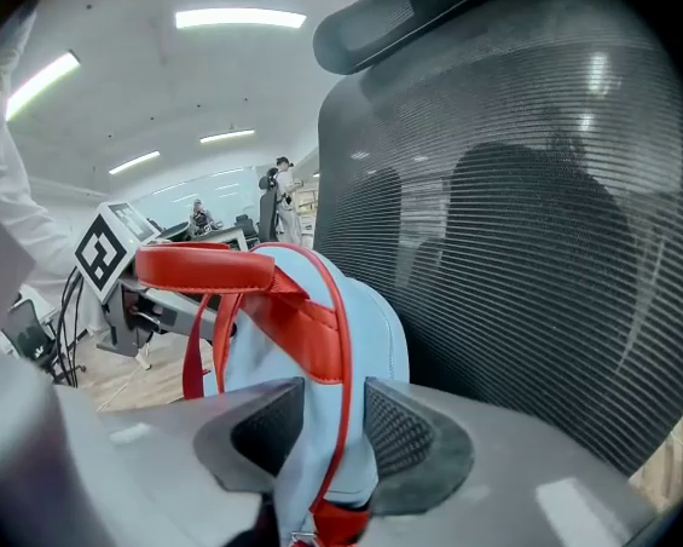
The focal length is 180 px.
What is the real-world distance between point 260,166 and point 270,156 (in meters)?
0.408

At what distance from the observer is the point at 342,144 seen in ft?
0.872

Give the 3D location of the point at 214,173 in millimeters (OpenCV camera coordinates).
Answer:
(-3448, -2829, 4115)

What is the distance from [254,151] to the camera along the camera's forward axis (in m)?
4.447

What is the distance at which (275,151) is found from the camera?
4715 mm

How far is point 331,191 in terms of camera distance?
0.981 feet

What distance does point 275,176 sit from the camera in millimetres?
1542

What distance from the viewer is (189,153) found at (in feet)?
11.679

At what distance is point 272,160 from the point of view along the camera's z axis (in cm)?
477.0

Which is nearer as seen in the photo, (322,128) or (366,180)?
(366,180)

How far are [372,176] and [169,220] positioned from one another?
6015mm

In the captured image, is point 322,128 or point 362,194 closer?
point 362,194

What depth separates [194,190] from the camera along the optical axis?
12.989ft

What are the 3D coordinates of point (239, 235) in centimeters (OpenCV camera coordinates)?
(-74.0, -28.9, 122.4)

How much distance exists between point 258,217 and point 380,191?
5.622 meters

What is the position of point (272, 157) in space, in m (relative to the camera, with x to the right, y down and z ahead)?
(-1.978, -3.433, 4.743)

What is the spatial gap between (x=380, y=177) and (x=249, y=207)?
5.645m

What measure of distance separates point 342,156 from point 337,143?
34mm

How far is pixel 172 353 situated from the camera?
1.137 metres

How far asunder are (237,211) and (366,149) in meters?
5.619
